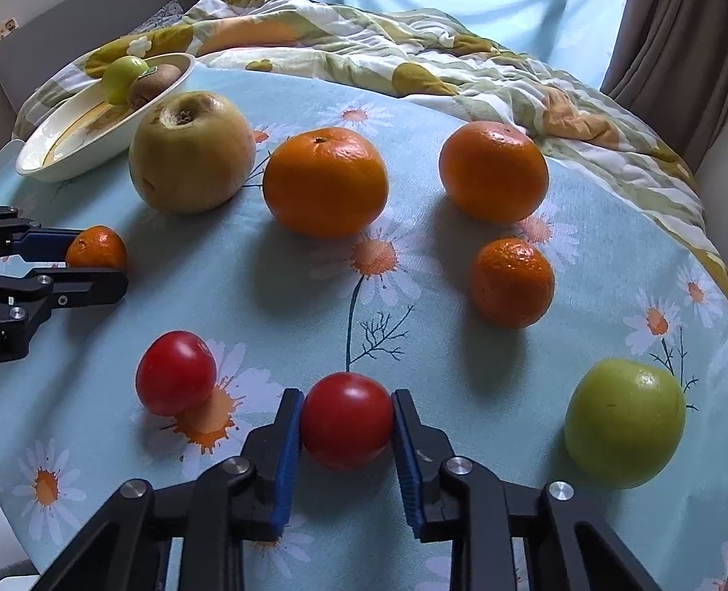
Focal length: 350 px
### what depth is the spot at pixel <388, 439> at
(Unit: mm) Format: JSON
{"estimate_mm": 107}

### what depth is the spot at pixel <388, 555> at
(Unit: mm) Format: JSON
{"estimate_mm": 97}

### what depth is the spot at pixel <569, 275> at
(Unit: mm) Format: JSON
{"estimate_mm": 164}

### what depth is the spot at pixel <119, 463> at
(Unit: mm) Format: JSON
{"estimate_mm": 105}

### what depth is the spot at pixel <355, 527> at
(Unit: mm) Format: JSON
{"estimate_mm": 103}

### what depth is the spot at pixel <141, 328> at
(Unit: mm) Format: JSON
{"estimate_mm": 139}

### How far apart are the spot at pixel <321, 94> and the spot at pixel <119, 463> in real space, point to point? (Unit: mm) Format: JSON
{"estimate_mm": 287}

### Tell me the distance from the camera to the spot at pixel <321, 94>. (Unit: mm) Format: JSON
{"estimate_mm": 250}

